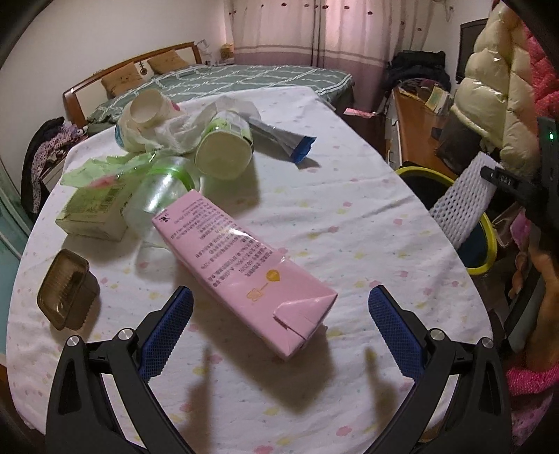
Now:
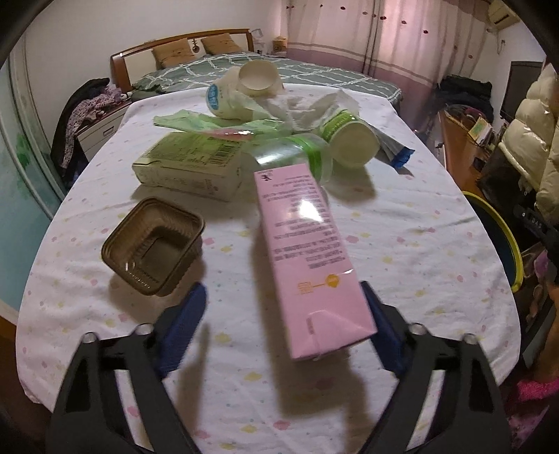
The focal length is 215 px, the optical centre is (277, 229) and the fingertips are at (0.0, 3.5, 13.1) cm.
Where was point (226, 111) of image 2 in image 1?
[130, 147]
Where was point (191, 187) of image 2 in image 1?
[92, 233]
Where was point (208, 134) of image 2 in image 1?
[93, 186]
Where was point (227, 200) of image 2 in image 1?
[119, 240]
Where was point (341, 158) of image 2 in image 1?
[213, 173]
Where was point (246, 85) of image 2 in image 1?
[135, 120]
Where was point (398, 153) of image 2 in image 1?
[296, 146]
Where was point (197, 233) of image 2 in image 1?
[84, 276]
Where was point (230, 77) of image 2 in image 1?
[125, 114]
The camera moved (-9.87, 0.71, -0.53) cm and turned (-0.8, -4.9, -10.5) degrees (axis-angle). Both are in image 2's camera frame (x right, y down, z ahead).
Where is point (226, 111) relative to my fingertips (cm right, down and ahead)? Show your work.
Same point in image 1: (130, 147)
Lens distortion: too large to triangulate
Depth by eye ≈ 27.1 cm
Right of the camera ≈ -7.3 cm
Down from the camera ≈ -17.1 cm
Offset = (right, down, depth) - fingertips = (-7.3, -17.1, 27.1) - (0.0, 3.5, 13.1) = (-7.3, -20.6, 14.0) cm
Between the fingers? no
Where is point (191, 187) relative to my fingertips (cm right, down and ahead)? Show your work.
Same point in image 1: (92, 233)
Lens distortion: too large to triangulate
Depth by eye ≈ 18.8 cm
Right of the camera ≈ -8.1 cm
Down from the camera ≈ -4.0 cm
Offset = (right, down, depth) - fingertips = (-8.1, -4.0, 18.8) - (0.0, 3.5, 13.1) = (-8.1, -7.5, 5.7) cm
Between the fingers? no
